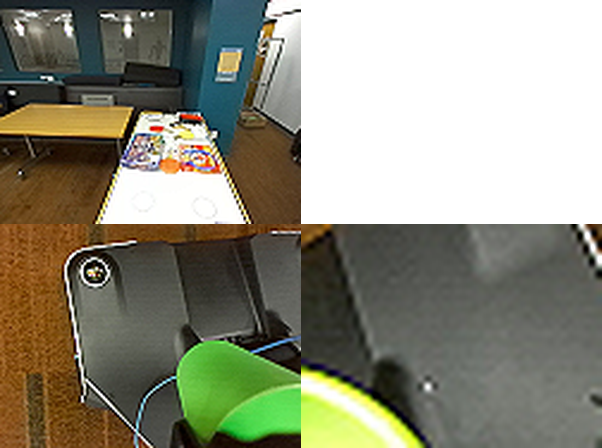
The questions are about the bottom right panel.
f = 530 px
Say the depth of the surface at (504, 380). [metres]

0.471

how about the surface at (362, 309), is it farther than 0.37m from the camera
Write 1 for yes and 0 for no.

1

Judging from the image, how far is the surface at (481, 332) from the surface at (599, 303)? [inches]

3.9

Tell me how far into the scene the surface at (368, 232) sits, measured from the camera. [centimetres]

54.3

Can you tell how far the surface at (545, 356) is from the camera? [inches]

18.1

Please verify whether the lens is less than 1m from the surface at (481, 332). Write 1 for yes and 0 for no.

1

